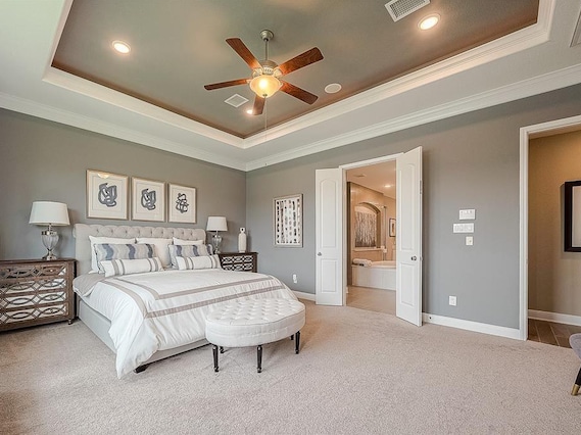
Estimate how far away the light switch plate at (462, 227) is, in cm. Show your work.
Endpoints: (452, 228), (474, 228)
Physical size ≈ 27.5 cm
Apparent size = 474 - 452 = 22 px
Focal length ≈ 280 px
Depth = focal length * physical size / apparent size = 280 * 27.5 / 22 = 350.0 cm
